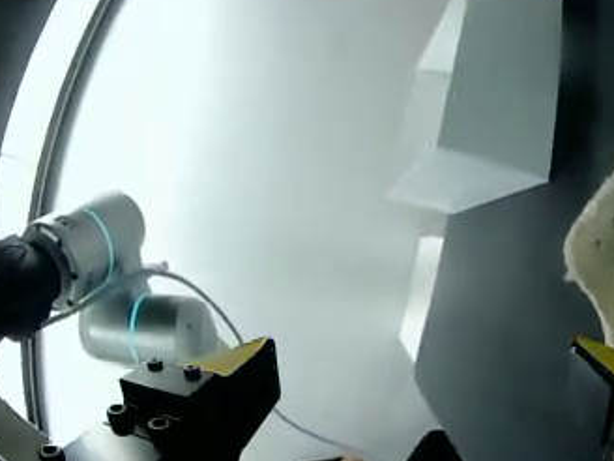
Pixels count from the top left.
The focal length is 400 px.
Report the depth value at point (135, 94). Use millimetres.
~1757mm

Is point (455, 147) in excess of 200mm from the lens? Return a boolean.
true

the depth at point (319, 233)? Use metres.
~1.672m

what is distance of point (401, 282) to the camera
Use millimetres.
~1644mm

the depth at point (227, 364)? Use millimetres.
~99mm

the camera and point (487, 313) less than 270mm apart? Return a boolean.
false

